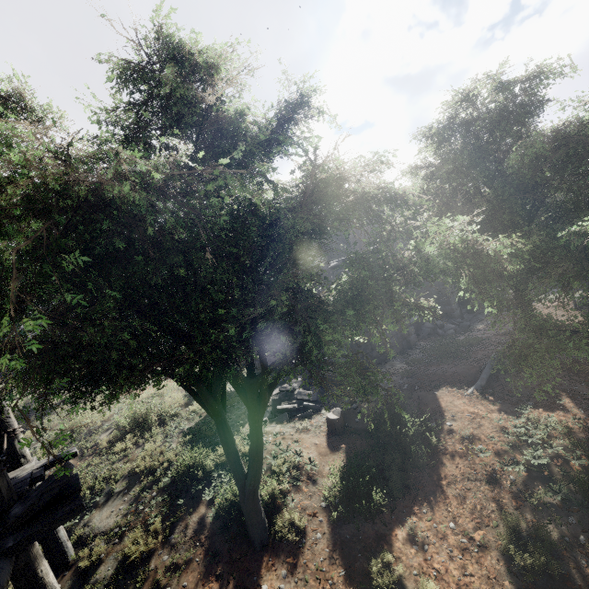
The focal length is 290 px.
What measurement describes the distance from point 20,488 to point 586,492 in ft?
34.0

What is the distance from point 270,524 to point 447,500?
381 centimetres

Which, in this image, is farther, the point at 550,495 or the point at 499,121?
the point at 499,121

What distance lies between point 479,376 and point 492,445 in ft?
10.3

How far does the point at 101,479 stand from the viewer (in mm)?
8867

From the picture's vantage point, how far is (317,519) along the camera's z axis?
20.5 ft

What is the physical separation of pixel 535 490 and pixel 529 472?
1.31 ft

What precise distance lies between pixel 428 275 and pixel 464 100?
22.5ft

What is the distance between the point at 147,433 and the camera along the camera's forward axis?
10758 millimetres

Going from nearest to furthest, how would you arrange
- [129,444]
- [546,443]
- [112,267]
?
[112,267]
[546,443]
[129,444]

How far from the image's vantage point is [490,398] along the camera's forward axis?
331 inches

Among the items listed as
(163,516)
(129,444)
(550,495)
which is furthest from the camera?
(129,444)

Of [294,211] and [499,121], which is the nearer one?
[294,211]

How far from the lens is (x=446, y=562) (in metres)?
5.15

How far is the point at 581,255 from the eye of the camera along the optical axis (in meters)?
5.01

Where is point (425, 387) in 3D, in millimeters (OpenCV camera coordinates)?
(4314, 3073, 9688)

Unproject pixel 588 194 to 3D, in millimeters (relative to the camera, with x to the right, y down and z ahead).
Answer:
(8666, -2943, 8680)

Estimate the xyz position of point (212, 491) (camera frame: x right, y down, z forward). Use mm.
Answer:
(-2020, 4841, 7223)

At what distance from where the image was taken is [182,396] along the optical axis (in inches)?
521

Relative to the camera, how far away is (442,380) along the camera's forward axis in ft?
32.4

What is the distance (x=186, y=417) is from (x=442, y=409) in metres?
9.12

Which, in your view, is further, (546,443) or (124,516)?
(124,516)

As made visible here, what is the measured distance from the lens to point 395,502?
6.38 meters
